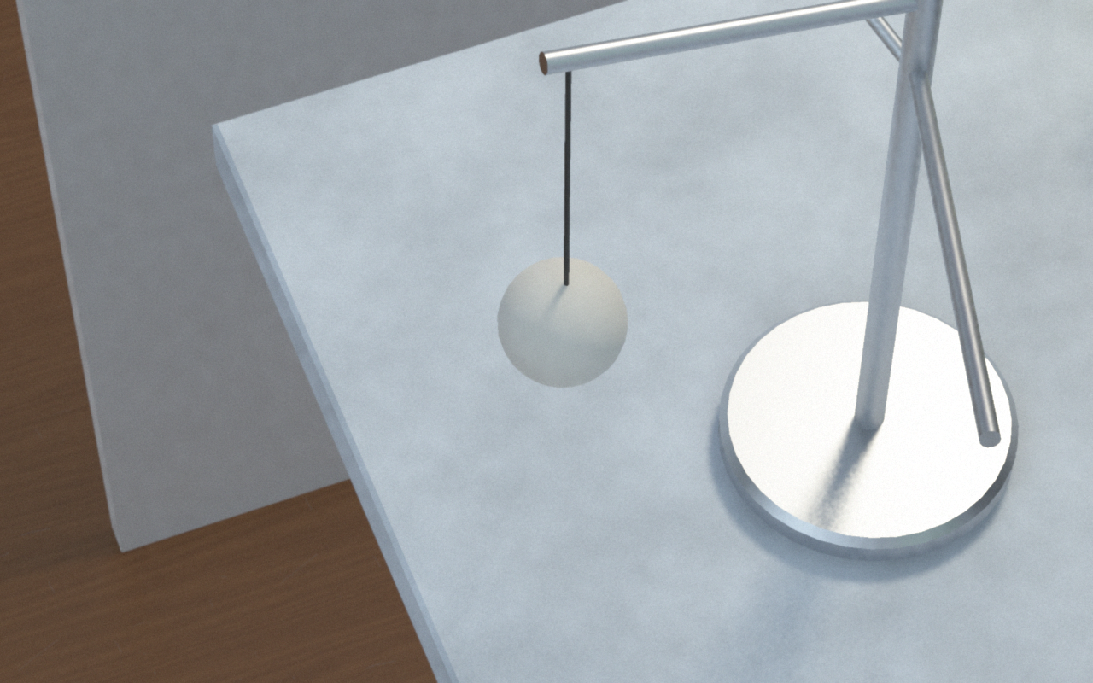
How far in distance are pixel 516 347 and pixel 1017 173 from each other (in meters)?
0.293

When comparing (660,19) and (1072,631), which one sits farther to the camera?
(660,19)

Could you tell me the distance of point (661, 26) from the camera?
1.430 meters

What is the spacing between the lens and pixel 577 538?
1.293 metres

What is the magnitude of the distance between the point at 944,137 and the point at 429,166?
0.199 meters

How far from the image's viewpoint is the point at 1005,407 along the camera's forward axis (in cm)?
130.9

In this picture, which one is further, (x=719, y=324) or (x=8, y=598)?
(x=8, y=598)

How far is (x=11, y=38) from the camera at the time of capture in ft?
8.199

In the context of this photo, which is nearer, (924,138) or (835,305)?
(924,138)

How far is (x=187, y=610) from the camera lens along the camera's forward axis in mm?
2237

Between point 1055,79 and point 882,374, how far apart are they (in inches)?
7.76

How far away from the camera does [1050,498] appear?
4.275 ft

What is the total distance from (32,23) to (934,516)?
2.375 ft

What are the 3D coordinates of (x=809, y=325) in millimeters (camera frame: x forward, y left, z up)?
(1329, -96, 6)

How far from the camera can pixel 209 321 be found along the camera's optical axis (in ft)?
6.900

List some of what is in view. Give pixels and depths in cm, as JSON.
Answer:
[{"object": "ball", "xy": [562, 323], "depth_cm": 116.5}]

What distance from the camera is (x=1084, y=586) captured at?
1282 millimetres

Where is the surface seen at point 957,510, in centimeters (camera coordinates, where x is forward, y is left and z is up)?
(128.3, -14.6, -6.0)
